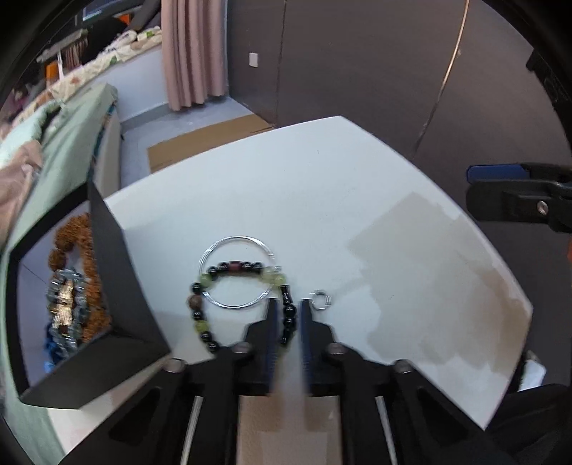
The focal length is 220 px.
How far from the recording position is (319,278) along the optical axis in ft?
0.458

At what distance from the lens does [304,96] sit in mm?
752

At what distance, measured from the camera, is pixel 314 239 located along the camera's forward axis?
0.508ft

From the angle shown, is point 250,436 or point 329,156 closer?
point 250,436

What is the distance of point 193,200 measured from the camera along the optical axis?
0.168 meters

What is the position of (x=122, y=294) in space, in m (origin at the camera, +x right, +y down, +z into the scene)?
(-0.080, 0.022, 0.083)

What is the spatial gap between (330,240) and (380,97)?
0.606m

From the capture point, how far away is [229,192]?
17.4 cm

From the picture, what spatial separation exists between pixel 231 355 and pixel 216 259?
0.079 m

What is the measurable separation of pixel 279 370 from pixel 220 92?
5.472ft

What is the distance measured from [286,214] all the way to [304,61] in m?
0.862

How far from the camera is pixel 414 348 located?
0.115 m

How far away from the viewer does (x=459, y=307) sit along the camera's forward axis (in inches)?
5.12

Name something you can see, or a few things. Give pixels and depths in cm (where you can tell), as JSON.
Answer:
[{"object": "open black box", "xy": [118, 272], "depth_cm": 9.2}, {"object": "white table", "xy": [322, 186], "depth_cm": 18.5}, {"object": "small silver ring", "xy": [321, 299]}, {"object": "dark wall", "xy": [358, 54]}, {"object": "thin silver bangle", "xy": [238, 272]}]

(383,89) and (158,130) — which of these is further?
(158,130)

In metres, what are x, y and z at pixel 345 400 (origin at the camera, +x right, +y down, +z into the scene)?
(0.018, 0.046, 0.054)

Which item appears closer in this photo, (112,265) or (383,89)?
(112,265)

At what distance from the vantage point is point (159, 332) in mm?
108
